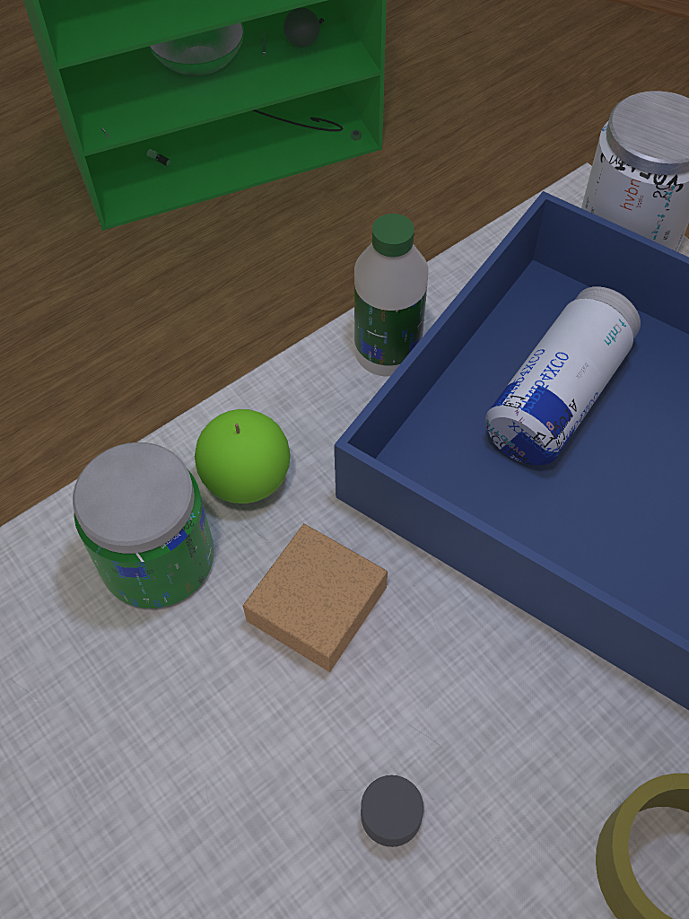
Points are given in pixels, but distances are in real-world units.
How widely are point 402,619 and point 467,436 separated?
0.531 feet

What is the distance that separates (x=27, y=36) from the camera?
2154 millimetres

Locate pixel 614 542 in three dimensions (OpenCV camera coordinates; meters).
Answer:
(0.199, 0.061, 0.733)

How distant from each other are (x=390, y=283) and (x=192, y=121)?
1148mm

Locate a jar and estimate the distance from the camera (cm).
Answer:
(143, 524), 63.5 cm

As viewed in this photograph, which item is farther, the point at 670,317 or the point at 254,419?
the point at 670,317

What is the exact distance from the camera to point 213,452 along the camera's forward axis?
0.711 m

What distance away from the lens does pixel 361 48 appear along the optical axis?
183.7 centimetres

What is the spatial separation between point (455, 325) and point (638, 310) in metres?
0.180

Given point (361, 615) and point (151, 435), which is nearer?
point (361, 615)

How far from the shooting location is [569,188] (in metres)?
0.928

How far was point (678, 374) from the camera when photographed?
2.665 ft

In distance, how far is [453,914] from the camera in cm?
60.6

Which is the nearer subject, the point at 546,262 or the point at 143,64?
the point at 546,262

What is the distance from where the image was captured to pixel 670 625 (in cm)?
69.9

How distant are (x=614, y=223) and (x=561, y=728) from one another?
1.312ft

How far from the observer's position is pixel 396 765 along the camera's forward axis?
653mm

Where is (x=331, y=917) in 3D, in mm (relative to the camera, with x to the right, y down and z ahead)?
(-8, 278, 606)
